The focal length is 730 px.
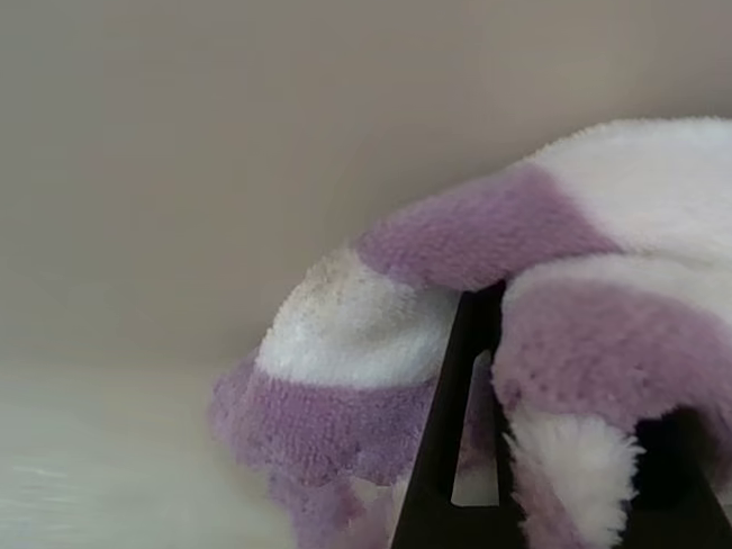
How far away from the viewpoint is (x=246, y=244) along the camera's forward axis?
156 millimetres

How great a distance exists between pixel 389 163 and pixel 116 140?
0.162ft

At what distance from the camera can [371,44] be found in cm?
12.9

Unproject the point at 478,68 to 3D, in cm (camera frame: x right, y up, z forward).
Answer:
(2.0, 3.7, 13.2)

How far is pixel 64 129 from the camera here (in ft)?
0.45

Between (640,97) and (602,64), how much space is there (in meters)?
0.01

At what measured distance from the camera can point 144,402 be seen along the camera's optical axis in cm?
17.2

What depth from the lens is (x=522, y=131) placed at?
141 mm

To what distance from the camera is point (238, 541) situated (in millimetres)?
165

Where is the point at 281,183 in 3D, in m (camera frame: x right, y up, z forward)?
(-0.016, 0.017, 0.147)

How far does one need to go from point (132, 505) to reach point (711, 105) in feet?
0.49

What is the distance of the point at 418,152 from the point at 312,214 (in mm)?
25

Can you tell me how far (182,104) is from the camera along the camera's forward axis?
135 mm

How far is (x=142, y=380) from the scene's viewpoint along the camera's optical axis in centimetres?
17.2

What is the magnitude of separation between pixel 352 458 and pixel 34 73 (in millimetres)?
85

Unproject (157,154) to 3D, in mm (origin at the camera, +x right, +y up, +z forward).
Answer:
(-37, 22, 141)

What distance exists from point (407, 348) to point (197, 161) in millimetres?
53

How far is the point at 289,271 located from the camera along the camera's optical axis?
16.1 cm
